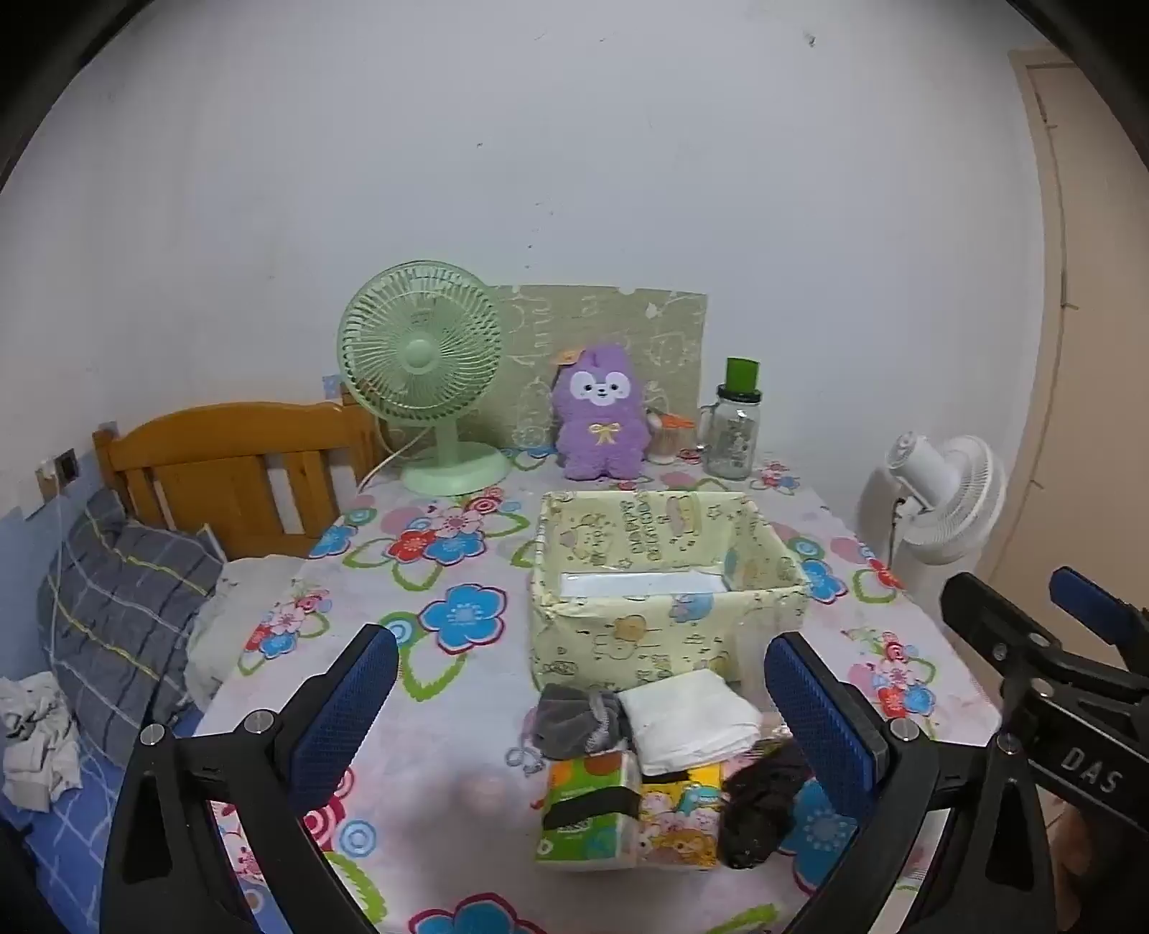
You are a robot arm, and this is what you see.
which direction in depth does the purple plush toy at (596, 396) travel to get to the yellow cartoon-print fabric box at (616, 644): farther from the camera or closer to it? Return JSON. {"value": "closer"}
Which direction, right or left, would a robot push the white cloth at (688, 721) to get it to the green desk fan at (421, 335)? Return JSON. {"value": "left"}
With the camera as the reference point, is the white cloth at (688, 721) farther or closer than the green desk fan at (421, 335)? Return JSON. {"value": "closer"}
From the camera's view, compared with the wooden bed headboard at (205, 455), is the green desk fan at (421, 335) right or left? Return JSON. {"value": "right"}
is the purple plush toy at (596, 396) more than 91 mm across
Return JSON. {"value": true}
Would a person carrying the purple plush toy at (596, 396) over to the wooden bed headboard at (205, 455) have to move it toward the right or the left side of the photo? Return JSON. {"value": "left"}
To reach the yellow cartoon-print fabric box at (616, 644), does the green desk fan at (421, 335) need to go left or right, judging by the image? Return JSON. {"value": "right"}
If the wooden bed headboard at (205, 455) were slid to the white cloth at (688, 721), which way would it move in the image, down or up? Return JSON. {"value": "down"}
